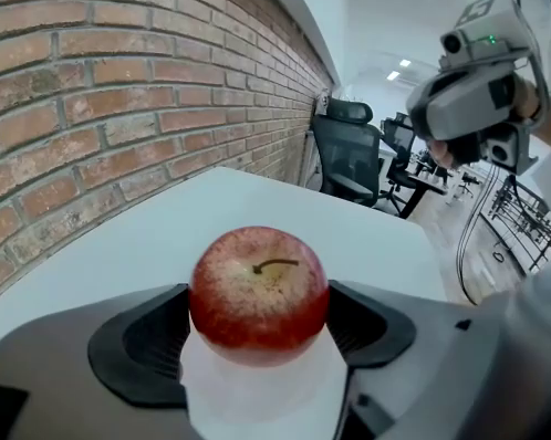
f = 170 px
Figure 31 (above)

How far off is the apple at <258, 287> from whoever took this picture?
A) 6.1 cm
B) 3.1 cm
A
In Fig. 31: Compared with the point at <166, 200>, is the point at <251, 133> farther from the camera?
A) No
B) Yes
B
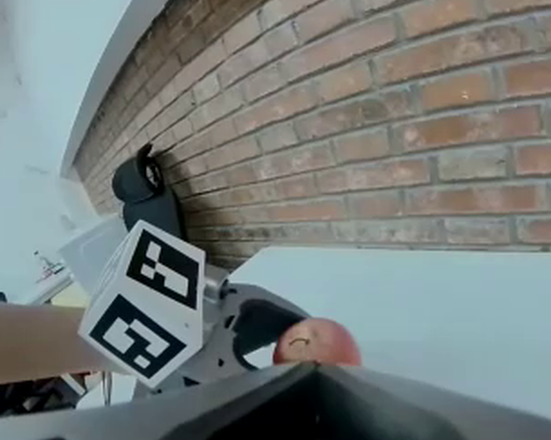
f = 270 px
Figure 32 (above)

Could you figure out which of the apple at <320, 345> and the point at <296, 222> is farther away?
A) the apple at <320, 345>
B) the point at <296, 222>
B
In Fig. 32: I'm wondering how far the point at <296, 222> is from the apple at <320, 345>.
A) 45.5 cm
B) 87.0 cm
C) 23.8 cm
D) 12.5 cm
A
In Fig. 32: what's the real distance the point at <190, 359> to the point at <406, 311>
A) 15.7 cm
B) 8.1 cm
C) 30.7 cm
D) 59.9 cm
C
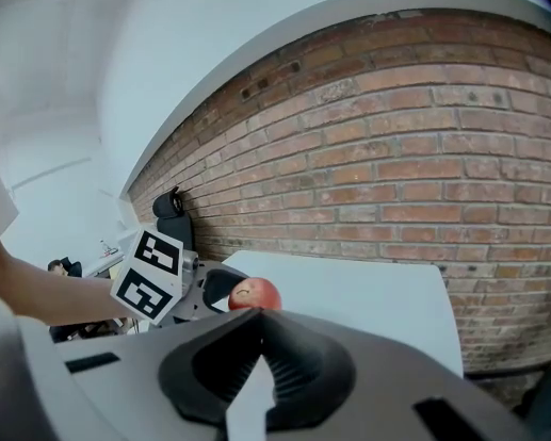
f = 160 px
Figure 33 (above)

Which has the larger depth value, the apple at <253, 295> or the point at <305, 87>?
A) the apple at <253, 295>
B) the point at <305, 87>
B
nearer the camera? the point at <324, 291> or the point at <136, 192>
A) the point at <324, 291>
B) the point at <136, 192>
A
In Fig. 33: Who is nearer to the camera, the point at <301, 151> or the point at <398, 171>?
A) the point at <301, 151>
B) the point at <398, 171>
B
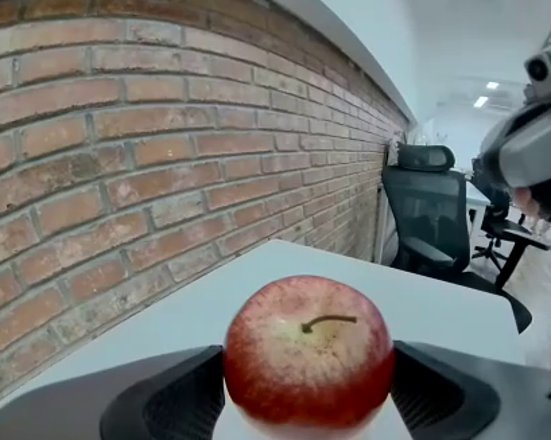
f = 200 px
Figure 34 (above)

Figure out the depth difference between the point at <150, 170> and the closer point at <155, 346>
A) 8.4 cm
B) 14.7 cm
A
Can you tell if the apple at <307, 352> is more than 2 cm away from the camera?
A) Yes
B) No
A
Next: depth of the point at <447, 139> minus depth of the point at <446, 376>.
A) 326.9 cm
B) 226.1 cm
A
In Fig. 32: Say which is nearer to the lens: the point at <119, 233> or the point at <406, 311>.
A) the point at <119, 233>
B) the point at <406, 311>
B
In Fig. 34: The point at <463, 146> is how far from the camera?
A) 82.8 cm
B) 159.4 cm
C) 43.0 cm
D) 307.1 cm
D
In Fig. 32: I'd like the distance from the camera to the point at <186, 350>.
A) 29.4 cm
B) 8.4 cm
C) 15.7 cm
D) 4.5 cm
C
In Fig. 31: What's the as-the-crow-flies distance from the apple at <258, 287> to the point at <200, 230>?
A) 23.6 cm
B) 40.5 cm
A
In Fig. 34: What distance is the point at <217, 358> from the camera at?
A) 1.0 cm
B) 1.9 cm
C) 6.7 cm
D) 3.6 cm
C
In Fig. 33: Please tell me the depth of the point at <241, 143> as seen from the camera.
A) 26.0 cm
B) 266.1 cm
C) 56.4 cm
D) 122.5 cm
C
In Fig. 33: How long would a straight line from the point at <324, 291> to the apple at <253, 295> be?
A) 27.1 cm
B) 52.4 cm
A
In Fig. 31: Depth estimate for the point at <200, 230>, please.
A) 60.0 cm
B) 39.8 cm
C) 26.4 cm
C
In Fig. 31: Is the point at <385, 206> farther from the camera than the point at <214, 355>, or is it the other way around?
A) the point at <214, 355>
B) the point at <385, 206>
B
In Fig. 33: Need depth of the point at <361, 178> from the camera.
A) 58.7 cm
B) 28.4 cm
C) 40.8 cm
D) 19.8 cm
C
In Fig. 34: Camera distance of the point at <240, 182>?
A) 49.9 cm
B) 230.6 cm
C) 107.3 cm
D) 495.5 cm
A
